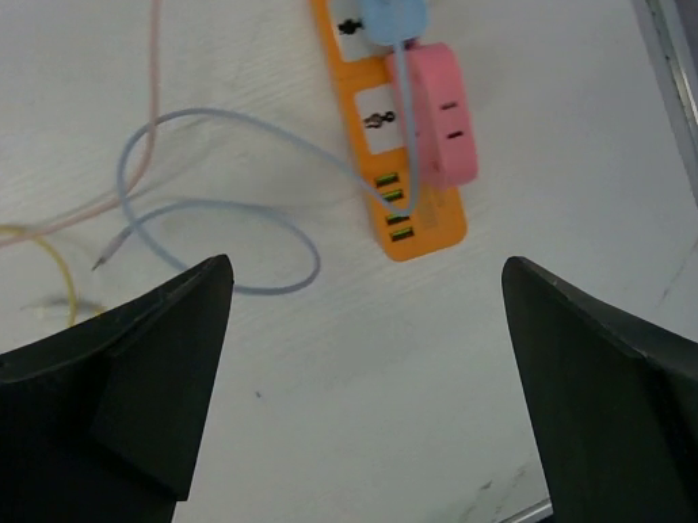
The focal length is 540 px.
### Suppose the image is rotated 180 degrees. Which of the orange power strip or the pink plug would end up nearer the bottom edge?
a. the pink plug b. the orange power strip
a.

### If a level laser beam moves downward across the image from its top, which of the orange power strip or the pink plug does it cross first?
a. the pink plug b. the orange power strip
a.

